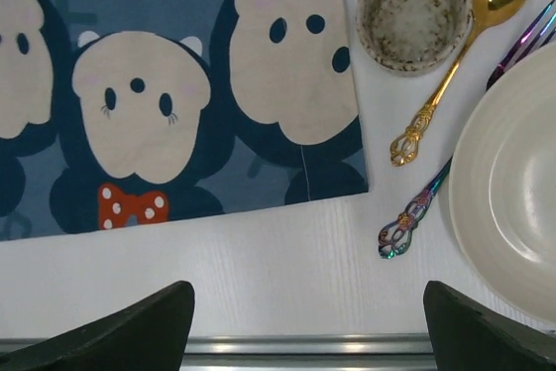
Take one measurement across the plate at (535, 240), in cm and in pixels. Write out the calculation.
Real span ≈ 17.9 cm
Edge pixels: (541, 48), (541, 319)
Span in pixels = 319 − 48 = 271 px
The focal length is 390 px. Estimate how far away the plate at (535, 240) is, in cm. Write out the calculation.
Distance = focal length × real span / span in pixels = 390 × 17.9 / 271 = 25.8 cm
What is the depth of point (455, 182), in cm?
26.8
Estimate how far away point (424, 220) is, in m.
0.299
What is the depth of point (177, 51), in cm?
32.3
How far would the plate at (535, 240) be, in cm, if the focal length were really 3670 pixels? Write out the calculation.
Distance = focal length × real span / span in pixels = 3670 × 17.9 / 271 = 242.4 cm
